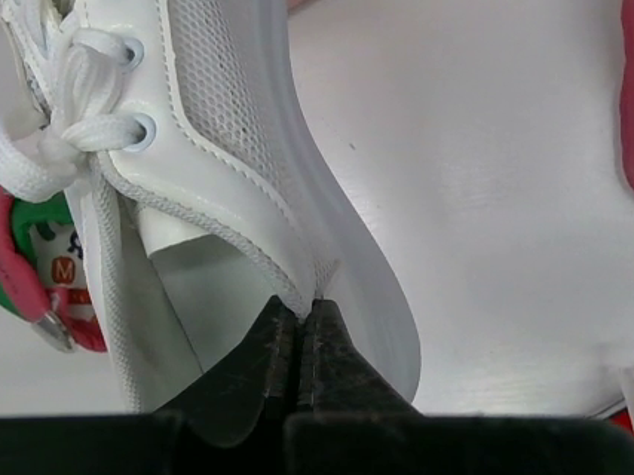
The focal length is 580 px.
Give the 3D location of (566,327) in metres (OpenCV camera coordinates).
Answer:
(0.155, 0.056, 0.355)

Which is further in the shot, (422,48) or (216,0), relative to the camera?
(422,48)

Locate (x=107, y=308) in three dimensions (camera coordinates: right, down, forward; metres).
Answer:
(-0.051, 0.017, 0.144)

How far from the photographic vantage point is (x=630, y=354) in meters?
0.344

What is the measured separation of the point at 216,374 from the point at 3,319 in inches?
18.40

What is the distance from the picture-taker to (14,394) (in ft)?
1.594

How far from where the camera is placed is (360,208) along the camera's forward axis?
393mm

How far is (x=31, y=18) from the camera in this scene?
0.449 ft

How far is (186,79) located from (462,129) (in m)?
0.272

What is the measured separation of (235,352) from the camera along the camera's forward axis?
0.337 feet

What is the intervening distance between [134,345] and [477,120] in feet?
0.931

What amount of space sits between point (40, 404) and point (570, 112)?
45.6 centimetres

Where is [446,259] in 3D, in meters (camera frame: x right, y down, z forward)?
(0.084, 0.014, 0.376)

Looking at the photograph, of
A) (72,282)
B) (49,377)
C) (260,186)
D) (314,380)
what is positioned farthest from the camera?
(49,377)

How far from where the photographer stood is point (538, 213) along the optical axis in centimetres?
35.8

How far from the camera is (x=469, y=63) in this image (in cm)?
36.7

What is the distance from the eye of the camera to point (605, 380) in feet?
1.145

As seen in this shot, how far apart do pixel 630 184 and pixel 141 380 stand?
0.300 metres

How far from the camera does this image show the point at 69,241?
1.406 feet

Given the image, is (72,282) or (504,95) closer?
(504,95)

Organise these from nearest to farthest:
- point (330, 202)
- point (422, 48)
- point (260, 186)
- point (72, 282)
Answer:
point (260, 186)
point (330, 202)
point (422, 48)
point (72, 282)

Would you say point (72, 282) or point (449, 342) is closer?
point (449, 342)

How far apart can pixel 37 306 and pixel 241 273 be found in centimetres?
28.6
